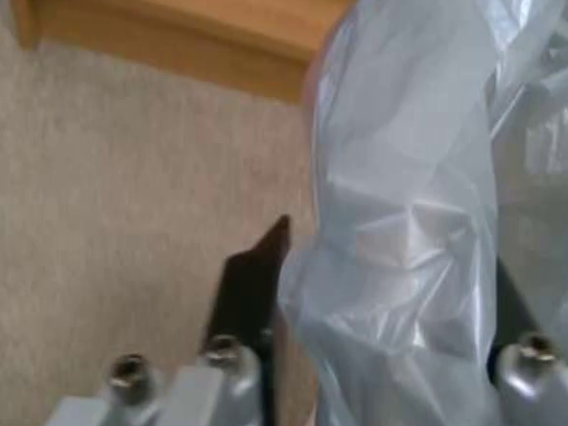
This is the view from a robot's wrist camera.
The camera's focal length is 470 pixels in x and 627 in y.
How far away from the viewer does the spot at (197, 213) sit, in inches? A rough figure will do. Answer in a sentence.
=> Along the camera's viewing axis, the spot at (197, 213) is 16 in out.
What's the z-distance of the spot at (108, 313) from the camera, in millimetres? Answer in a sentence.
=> The distance from the camera to the spot at (108, 313) is 349 mm.
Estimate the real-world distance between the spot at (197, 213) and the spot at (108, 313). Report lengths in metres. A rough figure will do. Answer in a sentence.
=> The Euclidean distance from the spot at (197, 213) to the spot at (108, 313) measures 0.10 m.
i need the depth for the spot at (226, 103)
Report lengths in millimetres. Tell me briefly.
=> The depth of the spot at (226, 103) is 469 mm.
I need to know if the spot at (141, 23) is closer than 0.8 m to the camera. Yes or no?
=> yes
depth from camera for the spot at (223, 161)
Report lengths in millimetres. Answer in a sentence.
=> The camera sees the spot at (223, 161) at a depth of 439 mm.
